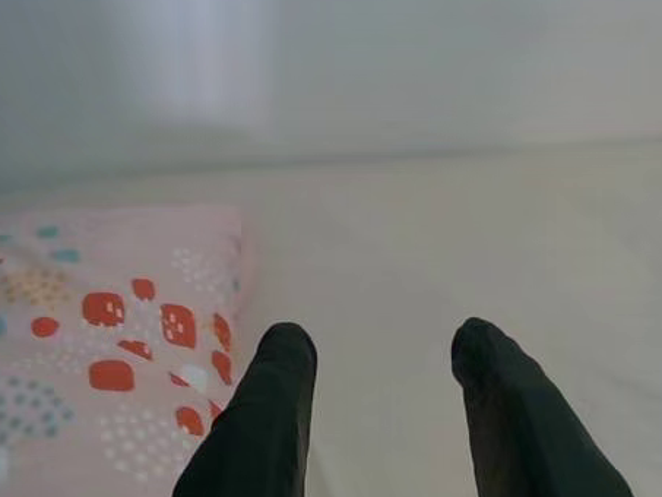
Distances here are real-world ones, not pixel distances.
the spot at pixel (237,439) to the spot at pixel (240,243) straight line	57.6 cm
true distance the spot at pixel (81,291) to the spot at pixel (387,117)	57.1 cm
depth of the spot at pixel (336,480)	49.1 cm
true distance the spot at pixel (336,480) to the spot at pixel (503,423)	44.7 cm
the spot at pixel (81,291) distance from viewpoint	44.8 cm
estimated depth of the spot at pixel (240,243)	64.0 cm
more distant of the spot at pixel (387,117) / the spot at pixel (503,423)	The spot at pixel (387,117)
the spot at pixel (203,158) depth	85.8 cm
